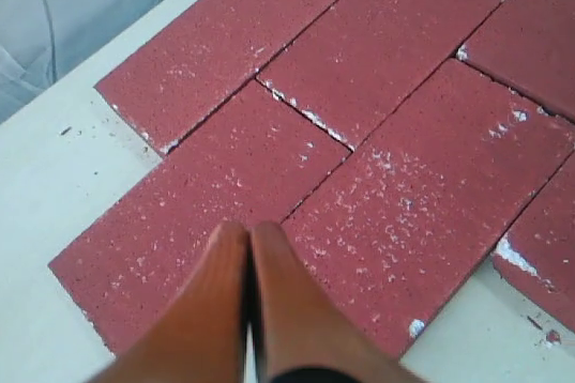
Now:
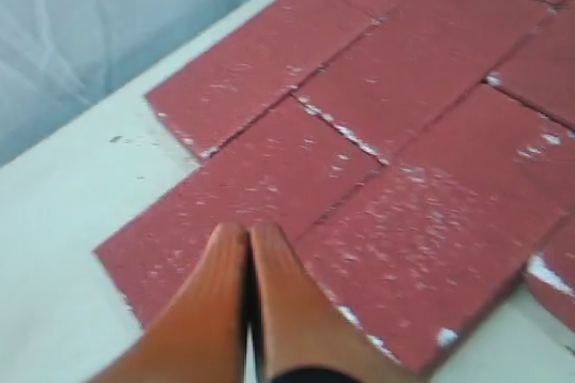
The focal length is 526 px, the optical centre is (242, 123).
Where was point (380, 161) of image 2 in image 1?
[349, 147]
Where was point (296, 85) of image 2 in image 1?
[259, 67]
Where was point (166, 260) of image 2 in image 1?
[129, 269]
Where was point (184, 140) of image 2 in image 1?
[142, 134]
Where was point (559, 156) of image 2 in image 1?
[527, 134]
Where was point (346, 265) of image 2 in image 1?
[315, 261]
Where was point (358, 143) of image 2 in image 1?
[326, 130]
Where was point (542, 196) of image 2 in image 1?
[512, 178]
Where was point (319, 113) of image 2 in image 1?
[285, 98]
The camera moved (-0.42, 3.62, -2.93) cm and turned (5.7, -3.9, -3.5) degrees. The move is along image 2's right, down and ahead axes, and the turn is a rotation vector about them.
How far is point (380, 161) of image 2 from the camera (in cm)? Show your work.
Match in image 1: (349, 147)
Lens distortion: small
With the camera's turn undone = (349, 147) rotated by (-5.7, 3.9, 3.5) degrees = (385, 208)
Shift in y = 208 - 161 = 47 px
Pixels from centre = 208 - 123 = 85 px
Depth = (focal length × move down - pixels from centre × move ahead) / shift = (526 × 3.62 - 85 × (-2.93)) / 47 = (1904.12 - (-249.05)) / 47 = 2153.17 / 47 = 45.8 cm
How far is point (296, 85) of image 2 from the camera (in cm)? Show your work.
Match in image 1: (259, 67)
Lens distortion: small
With the camera's turn undone = (259, 67) rotated by (-5.7, 3.9, 3.5) degrees = (297, 122)
Shift in y = 122 - 85 = 37 px
Pixels from centre = 122 - 123 = -1 px
Depth = (focal length × move down - pixels from centre × move ahead) / shift = (526 × 3.62 - (-1) × (-2.93)) / 37 = (1904.12 - 2.93) / 37 = 1901.19 / 37 = 51.4 cm
